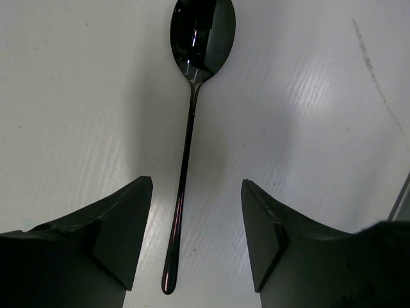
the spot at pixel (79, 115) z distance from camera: 16.5 cm
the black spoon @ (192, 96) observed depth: 16.6 cm
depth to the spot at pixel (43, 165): 16.9 cm
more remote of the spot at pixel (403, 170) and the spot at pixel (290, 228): The spot at pixel (403, 170)
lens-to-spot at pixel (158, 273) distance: 18.8 cm
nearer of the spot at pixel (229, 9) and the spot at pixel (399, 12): The spot at pixel (229, 9)
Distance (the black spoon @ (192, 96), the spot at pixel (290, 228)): 11.4 cm
